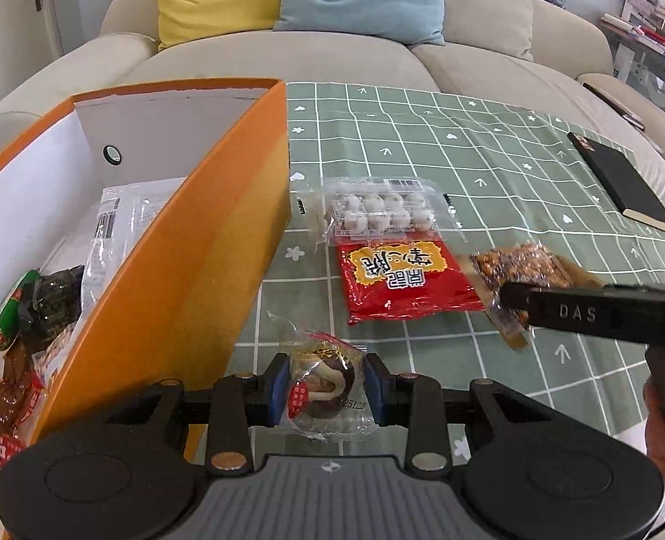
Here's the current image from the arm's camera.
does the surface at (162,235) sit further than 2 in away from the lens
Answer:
Yes.
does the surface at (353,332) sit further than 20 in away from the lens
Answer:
No.
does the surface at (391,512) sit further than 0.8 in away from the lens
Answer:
Yes.
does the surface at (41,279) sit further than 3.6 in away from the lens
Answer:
Yes.
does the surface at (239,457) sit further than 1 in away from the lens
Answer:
Yes.
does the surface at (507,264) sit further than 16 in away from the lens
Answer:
No.
